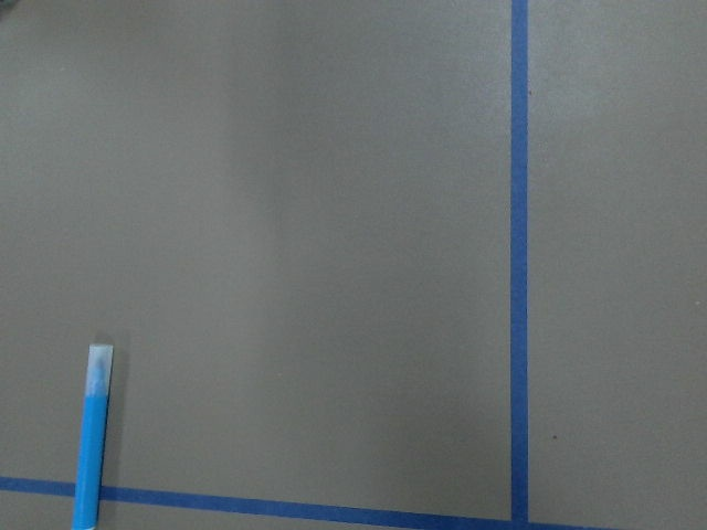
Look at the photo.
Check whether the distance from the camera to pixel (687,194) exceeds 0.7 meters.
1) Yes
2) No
2)

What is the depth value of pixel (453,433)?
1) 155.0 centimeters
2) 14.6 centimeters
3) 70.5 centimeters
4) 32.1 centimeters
4)

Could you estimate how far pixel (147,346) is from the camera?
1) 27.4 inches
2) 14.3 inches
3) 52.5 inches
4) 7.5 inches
2)

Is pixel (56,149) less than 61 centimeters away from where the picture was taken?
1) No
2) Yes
2)

